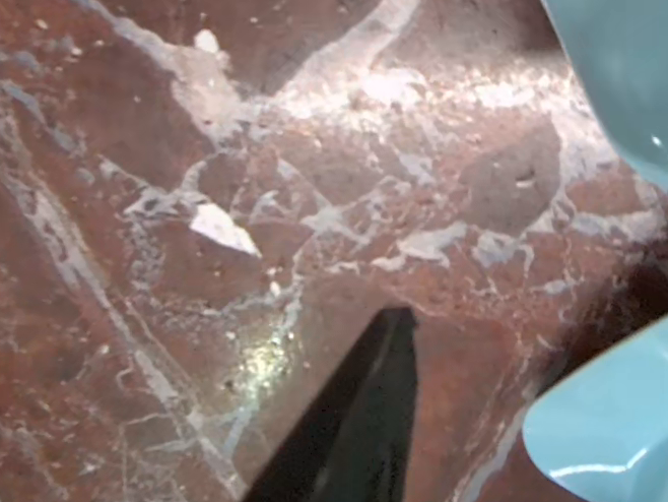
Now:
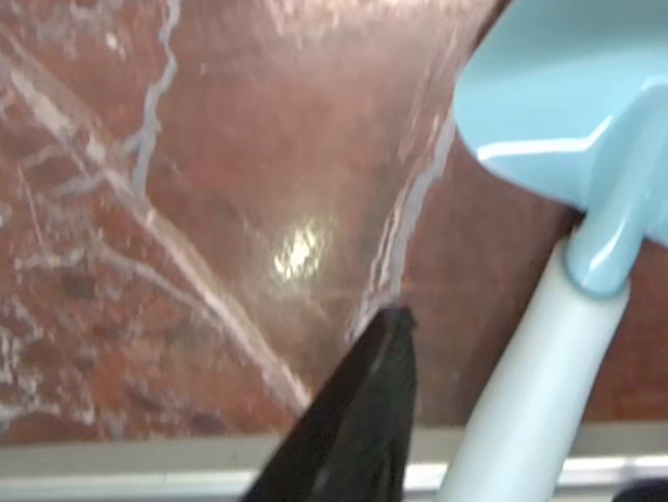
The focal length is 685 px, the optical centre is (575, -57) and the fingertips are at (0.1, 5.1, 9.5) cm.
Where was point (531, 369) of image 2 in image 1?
out of view
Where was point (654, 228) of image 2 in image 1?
out of view
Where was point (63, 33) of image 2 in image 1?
[189, 324]
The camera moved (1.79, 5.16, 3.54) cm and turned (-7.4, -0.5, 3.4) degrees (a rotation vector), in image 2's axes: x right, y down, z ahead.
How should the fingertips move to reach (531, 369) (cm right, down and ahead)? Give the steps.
In image 1: out of view, so can't triangulate
Estimated depth ≈ 13.3 cm
Right of the camera ≈ -0.8 cm
Down from the camera ≈ 7.7 cm
From the fingertips = (right, down, depth) − fingertips = (-0.8, 7.7, 13.3) − (0.1, 5.1, 9.5) = (-0.9, 2.6, 3.8) cm
Is that point where the fingertips would close? no
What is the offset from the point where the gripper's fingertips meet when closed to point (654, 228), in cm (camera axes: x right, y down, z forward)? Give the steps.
In image 1: out of view, so can't triangulate
Estimated depth ≈ 11.4 cm
Right of the camera ≈ 1.3 cm
Down from the camera ≈ 4.4 cm
From the fingertips = (right, down, depth) − fingertips = (1.3, 4.4, 11.4) − (0.1, 5.1, 9.5) = (1.2, -0.7, 1.9) cm
Is that point where the fingertips would close? no
